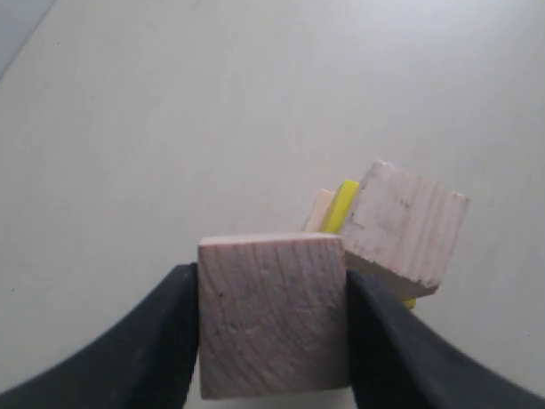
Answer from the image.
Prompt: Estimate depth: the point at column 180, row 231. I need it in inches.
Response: Somewhere near 15.7in.

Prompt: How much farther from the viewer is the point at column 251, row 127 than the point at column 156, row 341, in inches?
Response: Around 13.7in, I think.

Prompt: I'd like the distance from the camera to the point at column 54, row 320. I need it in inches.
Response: It's roughly 14.8in from the lens.

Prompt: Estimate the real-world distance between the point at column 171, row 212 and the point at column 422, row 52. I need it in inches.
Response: Around 12.2in, point to point.

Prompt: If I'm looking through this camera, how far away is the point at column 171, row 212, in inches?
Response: Roughly 15.9in.

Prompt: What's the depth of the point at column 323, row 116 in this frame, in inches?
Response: Approximately 17.2in.

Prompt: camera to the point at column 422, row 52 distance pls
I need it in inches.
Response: 18.1in from the camera.

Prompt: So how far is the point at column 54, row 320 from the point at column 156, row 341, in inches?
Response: roughly 13.5in

